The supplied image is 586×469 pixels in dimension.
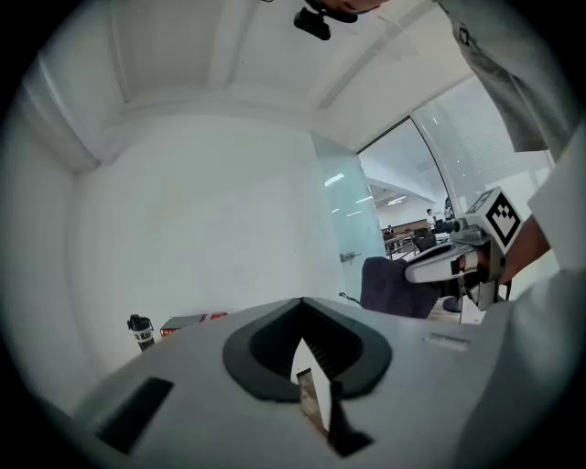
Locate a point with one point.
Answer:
[302,301]

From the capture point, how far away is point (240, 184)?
1009mm

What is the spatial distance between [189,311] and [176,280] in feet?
0.747

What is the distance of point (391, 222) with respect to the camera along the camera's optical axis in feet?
15.973

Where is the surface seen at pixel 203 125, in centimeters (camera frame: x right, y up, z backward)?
(-83.2, 98.8, -93.0)

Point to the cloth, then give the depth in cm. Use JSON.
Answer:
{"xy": [395, 286], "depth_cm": 15.8}

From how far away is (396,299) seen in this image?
5.93 inches

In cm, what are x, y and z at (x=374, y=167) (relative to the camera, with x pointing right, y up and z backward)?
(148.2, 122.5, -221.4)

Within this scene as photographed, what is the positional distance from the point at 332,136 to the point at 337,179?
2.335ft

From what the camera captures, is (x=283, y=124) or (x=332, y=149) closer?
(x=283, y=124)

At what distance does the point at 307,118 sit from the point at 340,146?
0.549 m

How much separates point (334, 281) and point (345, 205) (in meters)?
0.774

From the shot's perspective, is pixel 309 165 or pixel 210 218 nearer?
pixel 210 218

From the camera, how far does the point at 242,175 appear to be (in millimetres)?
1024

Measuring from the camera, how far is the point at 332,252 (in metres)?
1.264

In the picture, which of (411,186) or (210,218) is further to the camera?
(411,186)

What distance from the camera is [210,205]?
89.5 centimetres

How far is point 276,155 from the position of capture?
118.2 cm

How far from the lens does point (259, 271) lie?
3.183 feet
